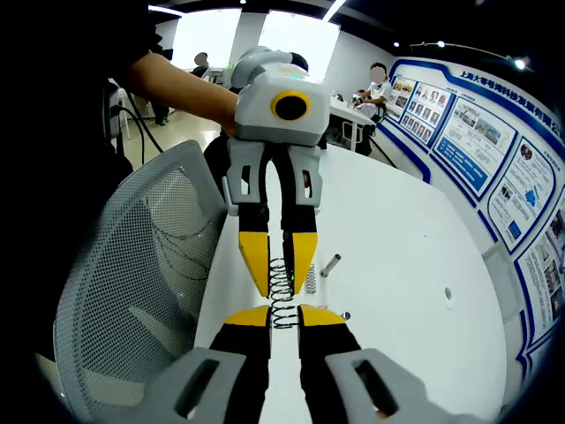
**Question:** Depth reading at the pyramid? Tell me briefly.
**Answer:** I'd need a view that shows the pyramid, and this one doesn't.

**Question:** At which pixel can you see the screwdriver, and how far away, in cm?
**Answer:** I can't see the screwdriver here.

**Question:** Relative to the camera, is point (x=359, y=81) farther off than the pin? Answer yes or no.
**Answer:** yes

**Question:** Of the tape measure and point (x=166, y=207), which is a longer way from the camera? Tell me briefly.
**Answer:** I don't see the tape measure anywhere in the frame.

